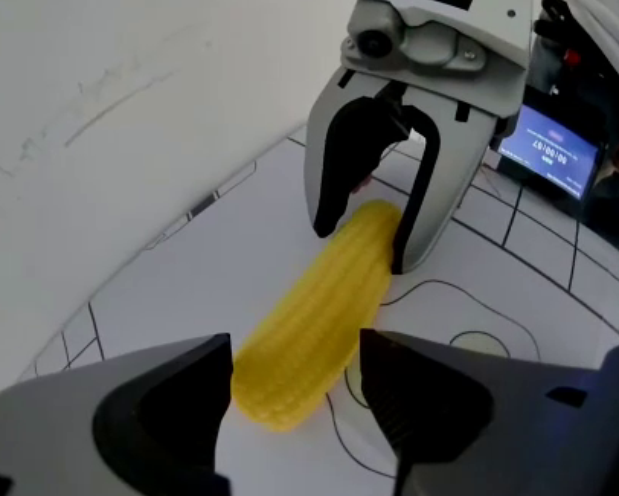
Input: Let me know the depth of pixel column 427, row 243.
Options: 18.2 cm | 6.6 cm | 11.0 cm | 4.0 cm
Output: 11.0 cm
Input: Please tell me the depth of pixel column 142, row 235 as seen from the camera.
Options: 19.5 cm | 70.0 cm | 29.9 cm | 45.7 cm
Output: 19.5 cm
Input: What's the camera depth reading for pixel column 410, row 161?
Options: 130.0 cm | 21.4 cm | 39.1 cm | 71.3 cm
Output: 21.4 cm
Input: For this photo, is pixel column 165, row 130 or pixel column 456, row 104 closer to the camera?
Options: pixel column 456, row 104 | pixel column 165, row 130
Output: pixel column 456, row 104
Input: So which is further, pixel column 470, row 110 or pixel column 205, row 327?
Options: pixel column 470, row 110 | pixel column 205, row 327
Output: pixel column 205, row 327
Input: Taking depth into account, what's the distance between pixel column 470, row 110 and pixel column 142, row 235?
Options: 13.3 cm | 6.6 cm | 54.5 cm | 26.9 cm
Output: 26.9 cm
